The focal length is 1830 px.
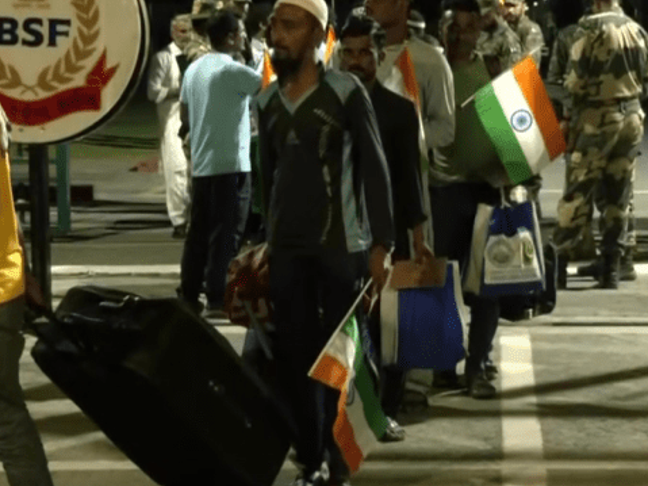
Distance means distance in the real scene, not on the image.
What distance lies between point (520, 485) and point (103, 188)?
42.8 ft

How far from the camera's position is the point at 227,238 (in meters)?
10.6

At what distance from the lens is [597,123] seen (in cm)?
1169

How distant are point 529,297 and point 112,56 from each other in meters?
2.28

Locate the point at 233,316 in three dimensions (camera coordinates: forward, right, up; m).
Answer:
(6.93, -0.34, -0.28)

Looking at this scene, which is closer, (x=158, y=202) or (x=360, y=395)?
(x=360, y=395)

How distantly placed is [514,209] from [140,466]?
106 inches

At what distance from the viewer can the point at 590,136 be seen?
11.7 m

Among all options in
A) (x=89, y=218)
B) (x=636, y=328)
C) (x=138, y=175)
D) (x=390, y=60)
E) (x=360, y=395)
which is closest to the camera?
(x=360, y=395)

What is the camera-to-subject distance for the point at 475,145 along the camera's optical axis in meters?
8.28

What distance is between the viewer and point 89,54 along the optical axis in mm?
8451

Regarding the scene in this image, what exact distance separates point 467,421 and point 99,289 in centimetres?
234

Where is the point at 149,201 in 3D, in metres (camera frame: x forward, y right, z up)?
(18.22, -1.74, 0.42)

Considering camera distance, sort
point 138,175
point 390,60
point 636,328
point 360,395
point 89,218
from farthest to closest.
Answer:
1. point 138,175
2. point 89,218
3. point 636,328
4. point 390,60
5. point 360,395

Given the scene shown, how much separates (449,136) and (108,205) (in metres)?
10.2

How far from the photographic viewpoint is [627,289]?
11.8 meters

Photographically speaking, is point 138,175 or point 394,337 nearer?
point 394,337

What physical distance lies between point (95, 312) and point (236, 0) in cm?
701

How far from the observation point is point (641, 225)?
1527cm

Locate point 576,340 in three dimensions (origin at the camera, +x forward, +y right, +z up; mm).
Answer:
(9957, 1366, -525)

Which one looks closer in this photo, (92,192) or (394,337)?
(394,337)

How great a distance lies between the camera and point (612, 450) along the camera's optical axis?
7535 mm

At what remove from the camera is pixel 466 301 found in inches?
335
